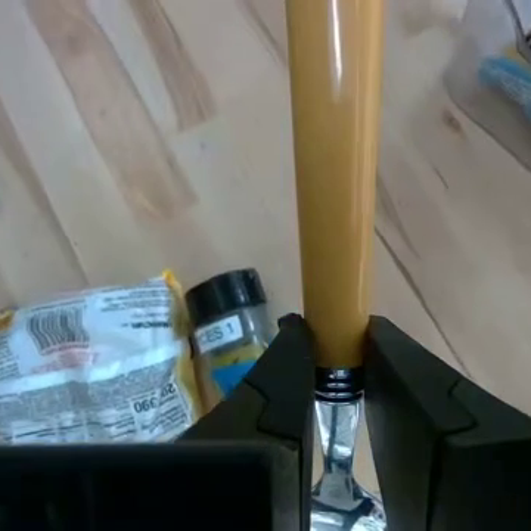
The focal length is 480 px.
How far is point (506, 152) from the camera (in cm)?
31.6
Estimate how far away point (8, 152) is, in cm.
32.4
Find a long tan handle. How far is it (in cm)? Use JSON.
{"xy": [335, 27], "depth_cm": 8.5}
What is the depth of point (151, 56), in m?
0.336
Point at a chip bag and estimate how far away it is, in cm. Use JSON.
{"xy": [86, 376], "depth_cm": 25.1}
